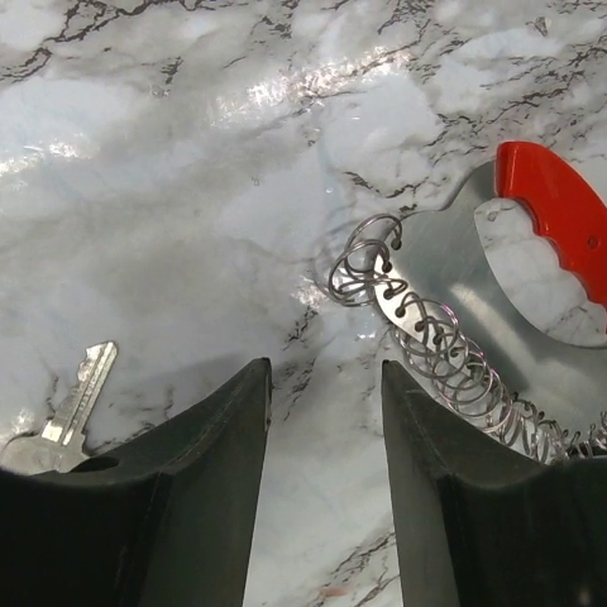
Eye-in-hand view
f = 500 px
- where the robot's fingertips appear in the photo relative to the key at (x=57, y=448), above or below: Above.
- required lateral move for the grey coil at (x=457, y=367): Right.
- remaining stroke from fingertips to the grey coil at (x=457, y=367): 0.028 m.
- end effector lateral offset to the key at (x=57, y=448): 0.078 m left.
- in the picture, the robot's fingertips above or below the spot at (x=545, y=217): Below.
